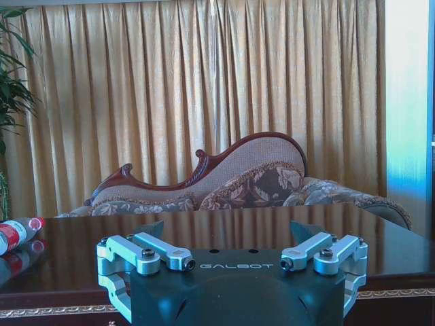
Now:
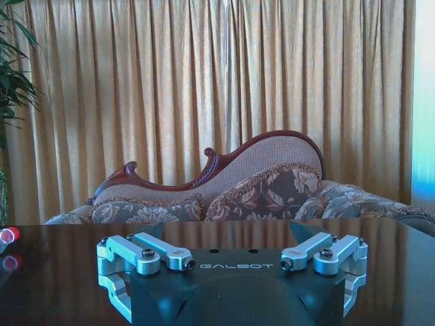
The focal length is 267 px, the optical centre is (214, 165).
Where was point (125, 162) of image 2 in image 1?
[120, 165]
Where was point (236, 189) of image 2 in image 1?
[225, 187]
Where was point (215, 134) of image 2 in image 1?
[205, 137]
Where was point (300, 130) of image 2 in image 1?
[284, 131]
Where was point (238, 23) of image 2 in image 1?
[225, 32]
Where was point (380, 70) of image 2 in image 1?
[357, 75]
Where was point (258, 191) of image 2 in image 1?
[246, 188]
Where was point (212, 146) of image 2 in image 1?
[203, 147]
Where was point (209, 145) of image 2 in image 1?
[200, 146]
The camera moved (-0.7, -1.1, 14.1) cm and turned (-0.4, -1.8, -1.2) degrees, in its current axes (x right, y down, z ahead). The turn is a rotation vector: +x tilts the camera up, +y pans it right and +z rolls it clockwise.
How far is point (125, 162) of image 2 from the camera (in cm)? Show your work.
In image 1: (120, 165)
Lens distortion: small
Corrected for the turn = (120, 165) rotated by (0.4, 1.8, 1.2) degrees = (129, 161)
Shift in x = 129 - 125 = 4 px, too small to triangulate
Estimated depth ≈ 244.5 cm
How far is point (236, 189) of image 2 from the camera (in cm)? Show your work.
In image 1: (225, 187)
Lens distortion: small
Corrected for the turn = (225, 187) rotated by (0.4, 1.8, 1.2) degrees = (233, 185)
Shift in y = 185 - 189 = -4 px, too small to triangulate
Estimated depth ≈ 165.3 cm
